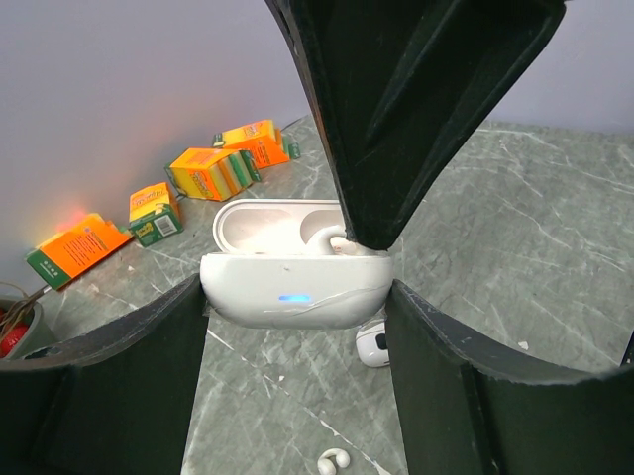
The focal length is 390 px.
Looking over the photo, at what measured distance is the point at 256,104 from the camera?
2.805 ft

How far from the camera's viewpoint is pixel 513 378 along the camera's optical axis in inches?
2.22

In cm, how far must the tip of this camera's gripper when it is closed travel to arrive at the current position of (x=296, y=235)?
2.0

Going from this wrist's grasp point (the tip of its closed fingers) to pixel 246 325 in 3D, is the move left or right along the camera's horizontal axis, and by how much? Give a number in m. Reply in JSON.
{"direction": "left", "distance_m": 0.018}

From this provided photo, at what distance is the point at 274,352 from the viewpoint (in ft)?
1.434

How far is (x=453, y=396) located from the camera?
74 millimetres

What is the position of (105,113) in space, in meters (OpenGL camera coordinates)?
(-0.361, 0.218, -0.659)

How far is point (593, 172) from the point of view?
533 mm

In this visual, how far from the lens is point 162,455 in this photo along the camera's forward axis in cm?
10.0

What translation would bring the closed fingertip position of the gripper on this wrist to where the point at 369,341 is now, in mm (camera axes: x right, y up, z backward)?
(61, -85, -241)

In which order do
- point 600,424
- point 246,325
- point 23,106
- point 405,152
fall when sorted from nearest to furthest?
point 600,424 → point 405,152 → point 246,325 → point 23,106

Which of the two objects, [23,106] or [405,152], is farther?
[23,106]

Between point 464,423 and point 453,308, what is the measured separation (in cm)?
37.9

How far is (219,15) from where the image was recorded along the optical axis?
2.395 ft

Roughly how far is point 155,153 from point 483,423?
78.5 centimetres

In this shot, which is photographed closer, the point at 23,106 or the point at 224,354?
the point at 224,354

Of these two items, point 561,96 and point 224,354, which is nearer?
point 224,354

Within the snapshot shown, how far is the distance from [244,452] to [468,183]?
0.467 metres

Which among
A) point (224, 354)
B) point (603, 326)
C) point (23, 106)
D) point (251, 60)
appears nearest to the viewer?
point (603, 326)

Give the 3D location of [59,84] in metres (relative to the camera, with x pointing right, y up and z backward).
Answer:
(-0.400, 0.244, -0.600)

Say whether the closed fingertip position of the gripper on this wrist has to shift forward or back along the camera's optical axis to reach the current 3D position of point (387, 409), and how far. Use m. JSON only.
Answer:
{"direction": "forward", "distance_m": 0.209}

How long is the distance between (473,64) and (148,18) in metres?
0.718

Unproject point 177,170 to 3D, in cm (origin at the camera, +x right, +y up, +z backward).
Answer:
(-25.3, 12.7, -70.9)

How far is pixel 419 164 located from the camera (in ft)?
0.376

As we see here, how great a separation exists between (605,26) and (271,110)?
61.7 cm

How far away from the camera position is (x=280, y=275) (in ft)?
0.416
